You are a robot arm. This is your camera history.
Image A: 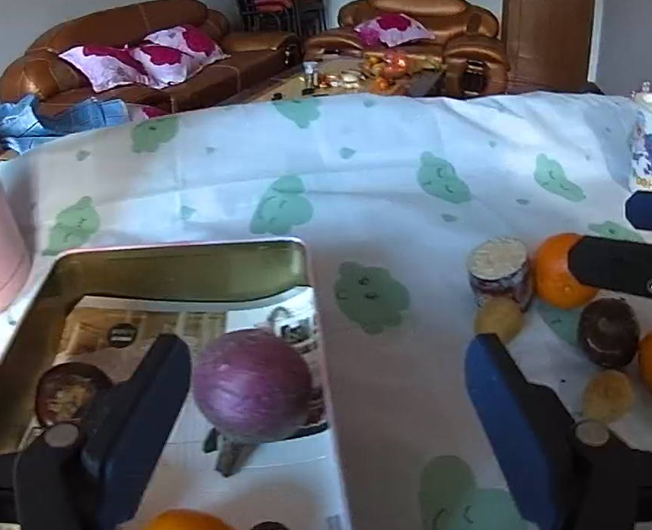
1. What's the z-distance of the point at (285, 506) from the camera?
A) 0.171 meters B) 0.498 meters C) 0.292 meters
A) 0.171 meters
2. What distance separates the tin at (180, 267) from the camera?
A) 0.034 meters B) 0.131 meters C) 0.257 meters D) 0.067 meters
C) 0.257 meters
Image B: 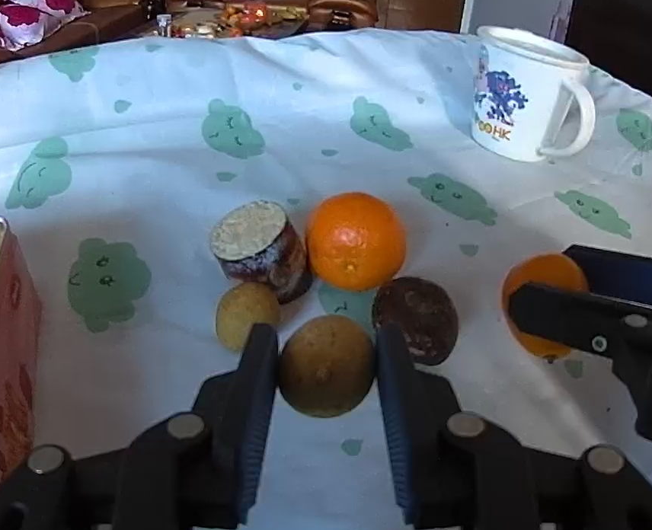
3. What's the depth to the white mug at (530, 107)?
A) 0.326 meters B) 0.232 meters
A) 0.326 meters
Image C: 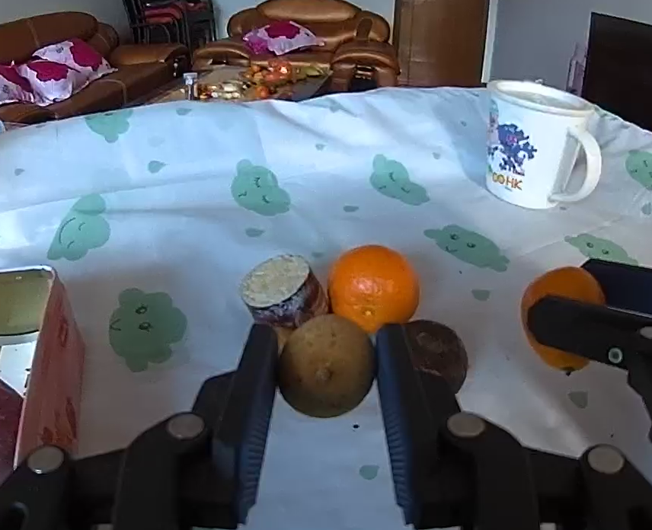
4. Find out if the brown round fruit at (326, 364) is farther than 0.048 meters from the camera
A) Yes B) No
A) Yes
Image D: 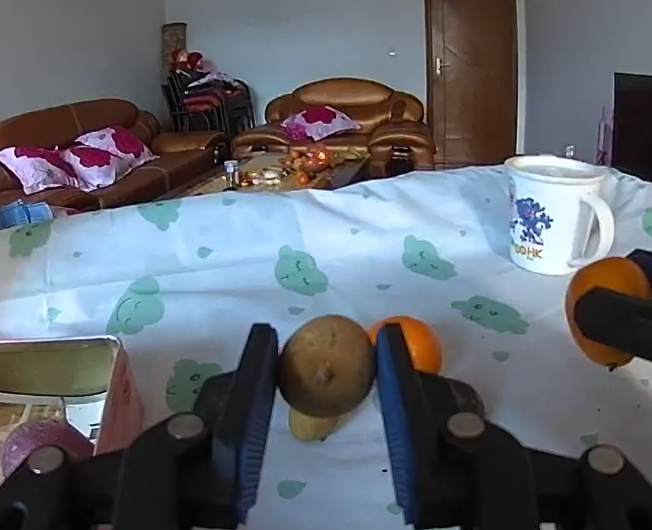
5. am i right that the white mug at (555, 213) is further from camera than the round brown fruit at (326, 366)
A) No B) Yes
B) Yes
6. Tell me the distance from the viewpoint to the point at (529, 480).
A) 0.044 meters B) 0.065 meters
B) 0.065 meters
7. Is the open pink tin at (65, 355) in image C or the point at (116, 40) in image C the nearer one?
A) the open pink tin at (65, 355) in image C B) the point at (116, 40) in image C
A) the open pink tin at (65, 355) in image C
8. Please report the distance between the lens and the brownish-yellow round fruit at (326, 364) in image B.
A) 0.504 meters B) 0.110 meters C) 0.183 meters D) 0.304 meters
B) 0.110 meters
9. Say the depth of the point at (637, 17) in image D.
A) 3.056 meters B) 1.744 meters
B) 1.744 meters
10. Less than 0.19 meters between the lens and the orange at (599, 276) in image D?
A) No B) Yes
B) Yes
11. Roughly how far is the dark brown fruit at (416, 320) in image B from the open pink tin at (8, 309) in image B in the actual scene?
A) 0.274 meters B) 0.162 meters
B) 0.162 meters
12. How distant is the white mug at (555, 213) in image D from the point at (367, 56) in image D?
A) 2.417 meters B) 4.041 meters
B) 4.041 meters
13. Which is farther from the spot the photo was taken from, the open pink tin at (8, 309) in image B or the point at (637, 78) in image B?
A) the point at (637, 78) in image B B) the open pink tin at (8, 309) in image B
A) the point at (637, 78) in image B
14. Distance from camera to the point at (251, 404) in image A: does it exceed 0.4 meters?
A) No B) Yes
A) No
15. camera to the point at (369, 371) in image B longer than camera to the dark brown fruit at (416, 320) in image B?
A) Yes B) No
B) No
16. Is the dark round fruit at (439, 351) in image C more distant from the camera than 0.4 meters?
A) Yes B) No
B) No
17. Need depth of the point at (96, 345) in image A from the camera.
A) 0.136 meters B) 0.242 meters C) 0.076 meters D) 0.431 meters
B) 0.242 meters
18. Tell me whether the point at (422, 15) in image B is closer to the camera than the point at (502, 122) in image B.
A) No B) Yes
A) No
